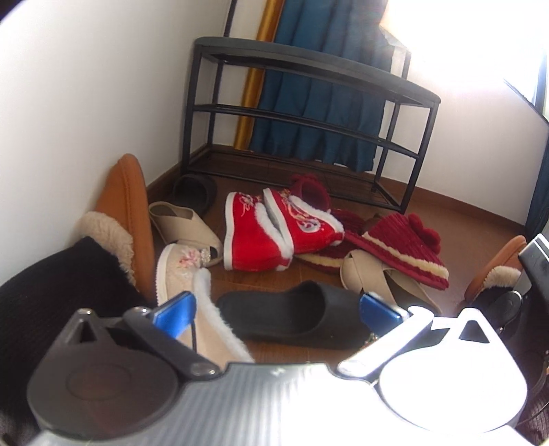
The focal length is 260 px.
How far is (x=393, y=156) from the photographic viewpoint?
3.673ft

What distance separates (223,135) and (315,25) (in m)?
0.634

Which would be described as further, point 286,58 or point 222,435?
point 286,58

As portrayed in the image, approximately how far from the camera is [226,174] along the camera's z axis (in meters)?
0.795

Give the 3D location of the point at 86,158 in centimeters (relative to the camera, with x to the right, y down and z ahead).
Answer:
(-30.9, -12.0, 31.6)

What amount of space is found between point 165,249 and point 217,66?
2.866 ft

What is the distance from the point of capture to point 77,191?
0.309 meters

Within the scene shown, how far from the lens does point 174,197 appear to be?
2.153 feet

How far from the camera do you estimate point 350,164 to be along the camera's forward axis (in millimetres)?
1093

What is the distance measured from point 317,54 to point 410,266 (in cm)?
61.8

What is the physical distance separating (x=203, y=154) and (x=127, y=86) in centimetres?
58.2

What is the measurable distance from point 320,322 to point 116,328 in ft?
0.957

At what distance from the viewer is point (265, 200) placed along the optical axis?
581mm

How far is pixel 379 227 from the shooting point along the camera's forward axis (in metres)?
0.438

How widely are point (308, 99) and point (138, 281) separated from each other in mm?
936

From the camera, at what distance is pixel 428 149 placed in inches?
42.93

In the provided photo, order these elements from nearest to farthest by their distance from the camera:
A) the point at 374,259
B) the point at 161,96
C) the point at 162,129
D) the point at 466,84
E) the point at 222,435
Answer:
the point at 222,435 → the point at 374,259 → the point at 161,96 → the point at 162,129 → the point at 466,84

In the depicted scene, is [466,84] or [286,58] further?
[466,84]

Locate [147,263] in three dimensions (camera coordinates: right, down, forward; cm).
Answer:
(-18.5, 4.4, 32.8)

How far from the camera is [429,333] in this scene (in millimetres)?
80

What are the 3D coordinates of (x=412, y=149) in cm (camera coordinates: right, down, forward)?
(67.2, -41.6, 109.5)

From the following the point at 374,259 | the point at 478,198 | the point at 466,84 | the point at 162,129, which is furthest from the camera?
the point at 478,198

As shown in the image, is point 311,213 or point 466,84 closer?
point 311,213
